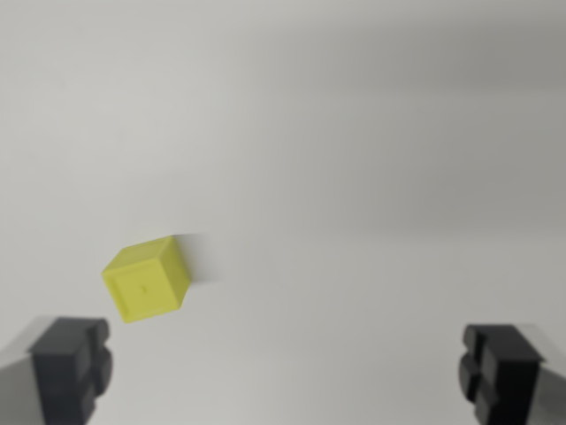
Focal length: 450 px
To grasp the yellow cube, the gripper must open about 7.4 centimetres.
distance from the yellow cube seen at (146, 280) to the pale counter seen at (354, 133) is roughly 23.2 centimetres
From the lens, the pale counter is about 41.5 centimetres away.
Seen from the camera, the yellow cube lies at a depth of 40.5 centimetres.
